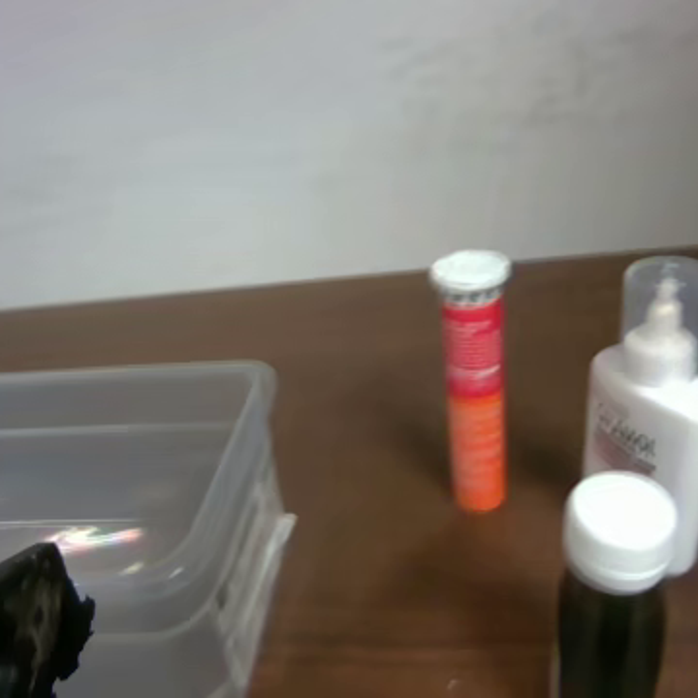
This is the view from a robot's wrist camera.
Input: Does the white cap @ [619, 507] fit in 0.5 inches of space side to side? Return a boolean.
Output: false
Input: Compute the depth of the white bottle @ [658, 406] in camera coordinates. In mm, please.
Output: 242 millimetres
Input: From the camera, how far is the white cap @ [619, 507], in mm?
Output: 177 millimetres
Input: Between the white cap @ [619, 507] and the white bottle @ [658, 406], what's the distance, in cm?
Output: 8.0 centimetres
